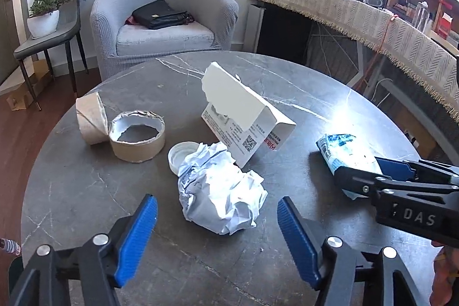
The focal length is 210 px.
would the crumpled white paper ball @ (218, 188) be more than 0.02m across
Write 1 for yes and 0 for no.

1

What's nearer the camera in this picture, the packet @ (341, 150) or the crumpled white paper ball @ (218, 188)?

crumpled white paper ball

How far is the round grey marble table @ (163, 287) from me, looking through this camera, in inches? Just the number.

4.0

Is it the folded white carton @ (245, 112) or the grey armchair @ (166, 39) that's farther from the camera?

grey armchair

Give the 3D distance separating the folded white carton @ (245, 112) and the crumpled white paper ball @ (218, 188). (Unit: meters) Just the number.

0.053

